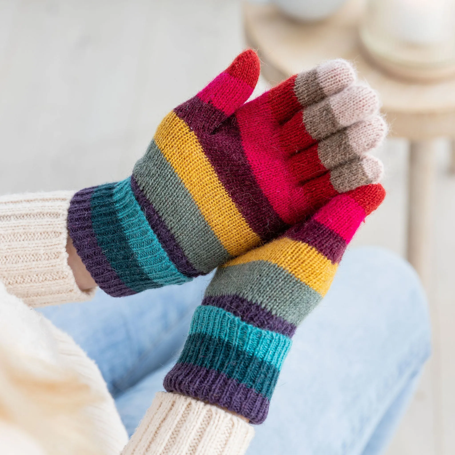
<question>How broad is the pair of knitted gloves?</question>
<answer>Maybe 17.2 centimetres.</answer>
<question>How long is the pair of knitted gloves?</question>
<answer>28.2 centimetres or so.</answer>
<question>What's the range from the camera to the glove ribbed cuff at (229,363)?</question>
<answer>I'd estimate 59.9 centimetres.</answer>
<question>From the camera, how far is the pair of knitted gloves?</question>
<answer>64.3 centimetres from the camera.</answer>
